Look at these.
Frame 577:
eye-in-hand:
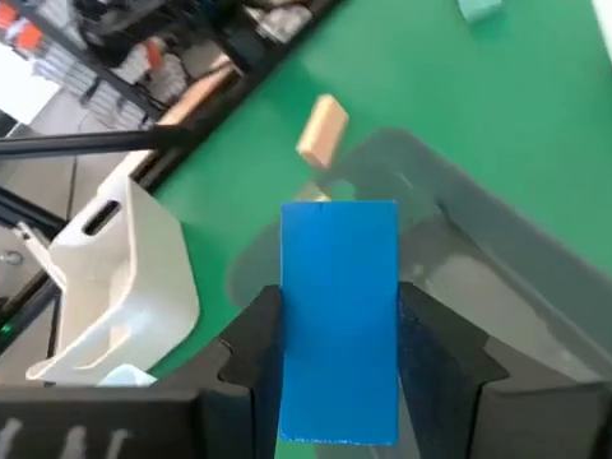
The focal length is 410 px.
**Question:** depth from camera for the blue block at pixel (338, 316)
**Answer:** Approx. 99 mm

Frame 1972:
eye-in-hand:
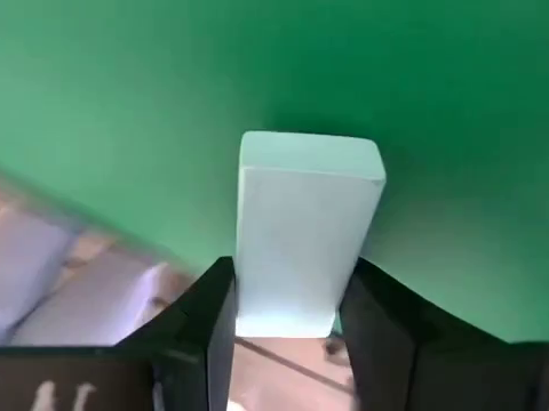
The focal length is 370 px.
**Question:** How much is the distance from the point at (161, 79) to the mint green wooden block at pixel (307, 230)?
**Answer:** Approx. 50 mm

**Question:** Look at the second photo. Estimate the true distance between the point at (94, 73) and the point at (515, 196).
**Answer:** Approx. 104 mm

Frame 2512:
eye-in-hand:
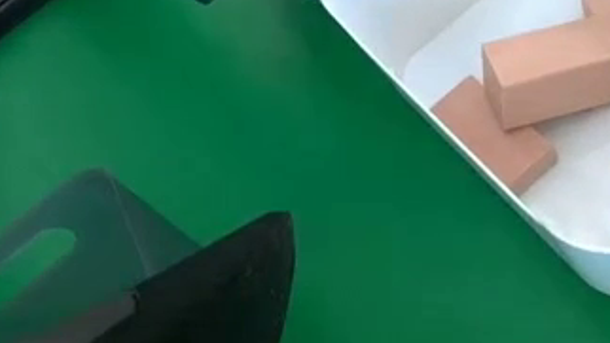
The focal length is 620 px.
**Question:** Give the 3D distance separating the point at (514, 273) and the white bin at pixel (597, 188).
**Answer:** Approx. 52 mm

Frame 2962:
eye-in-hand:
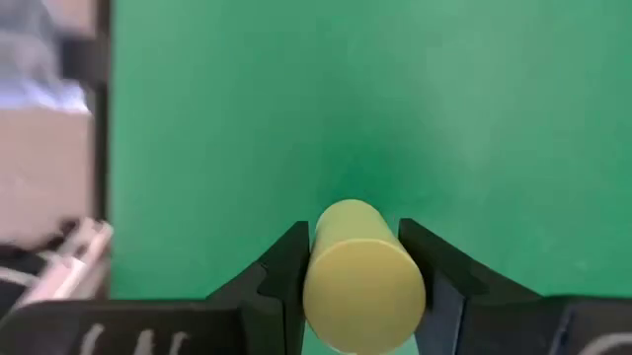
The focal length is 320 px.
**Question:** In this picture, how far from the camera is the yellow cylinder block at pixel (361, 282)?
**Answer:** Approx. 75 mm

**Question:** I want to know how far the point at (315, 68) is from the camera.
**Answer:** Approx. 141 mm

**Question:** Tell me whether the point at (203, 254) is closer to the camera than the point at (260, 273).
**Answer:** No

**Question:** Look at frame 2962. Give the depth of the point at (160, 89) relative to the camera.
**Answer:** Approx. 157 mm

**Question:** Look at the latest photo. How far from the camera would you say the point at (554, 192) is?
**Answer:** Approx. 127 mm

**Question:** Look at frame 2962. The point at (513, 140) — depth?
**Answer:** Approx. 128 mm

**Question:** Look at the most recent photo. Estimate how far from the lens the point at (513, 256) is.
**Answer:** Approx. 133 mm

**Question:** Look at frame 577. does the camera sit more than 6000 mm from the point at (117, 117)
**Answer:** No

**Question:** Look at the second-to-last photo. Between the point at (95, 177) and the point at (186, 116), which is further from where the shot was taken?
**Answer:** The point at (186, 116)

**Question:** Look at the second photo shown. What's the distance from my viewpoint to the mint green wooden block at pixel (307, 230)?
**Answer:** Approx. 87 mm

